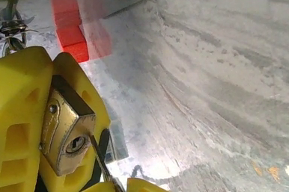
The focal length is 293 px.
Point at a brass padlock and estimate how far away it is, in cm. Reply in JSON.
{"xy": [67, 131], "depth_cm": 10.0}
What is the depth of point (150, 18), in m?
0.137
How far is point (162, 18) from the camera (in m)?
0.124
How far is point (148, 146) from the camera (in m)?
0.204
